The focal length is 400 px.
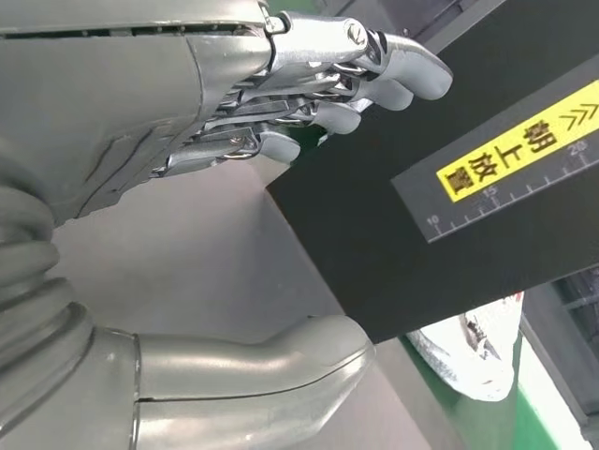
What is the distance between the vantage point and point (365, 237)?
0.30 m

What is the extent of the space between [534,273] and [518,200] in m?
0.05

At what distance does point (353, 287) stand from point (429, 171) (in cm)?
11.2

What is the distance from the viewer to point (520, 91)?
0.700ft

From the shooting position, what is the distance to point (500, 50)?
213 millimetres

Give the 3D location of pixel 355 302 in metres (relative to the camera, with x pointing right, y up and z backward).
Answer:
(0.045, -0.062, -0.321)

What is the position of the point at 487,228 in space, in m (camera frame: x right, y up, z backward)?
(0.119, -0.002, -0.247)

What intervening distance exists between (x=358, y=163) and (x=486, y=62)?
10.1 centimetres

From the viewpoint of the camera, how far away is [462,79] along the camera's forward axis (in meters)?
0.23

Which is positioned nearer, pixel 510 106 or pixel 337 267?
pixel 510 106

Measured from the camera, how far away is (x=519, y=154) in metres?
0.22

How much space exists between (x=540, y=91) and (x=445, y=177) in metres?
0.07

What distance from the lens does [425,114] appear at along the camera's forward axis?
24.6cm

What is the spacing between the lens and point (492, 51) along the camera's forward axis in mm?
215

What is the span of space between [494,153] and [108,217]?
221 mm

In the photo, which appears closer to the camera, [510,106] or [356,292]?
[510,106]

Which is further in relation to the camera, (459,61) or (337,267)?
(337,267)

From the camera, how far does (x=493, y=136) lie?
228mm

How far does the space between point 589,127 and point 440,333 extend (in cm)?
24.5

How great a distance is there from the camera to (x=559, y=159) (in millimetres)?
213

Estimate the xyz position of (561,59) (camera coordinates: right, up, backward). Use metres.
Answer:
(0.136, 0.086, -0.199)
